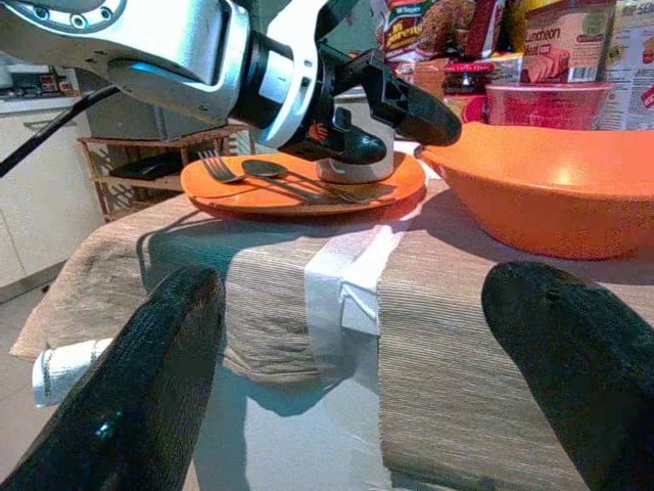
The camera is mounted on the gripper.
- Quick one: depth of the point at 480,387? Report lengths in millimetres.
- Estimated at 216 mm.
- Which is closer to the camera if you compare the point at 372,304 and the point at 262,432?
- The point at 372,304 is nearer.
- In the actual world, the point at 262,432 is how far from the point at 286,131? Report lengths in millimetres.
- Best guess: 262 mm.
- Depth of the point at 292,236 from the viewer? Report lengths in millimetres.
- Roughly 281 mm.
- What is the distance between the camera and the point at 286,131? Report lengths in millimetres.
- 228 mm, roughly.
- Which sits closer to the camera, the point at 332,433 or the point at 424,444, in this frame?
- The point at 424,444 is nearer.
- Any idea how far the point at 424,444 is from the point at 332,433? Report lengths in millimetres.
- It comes to 97 mm.
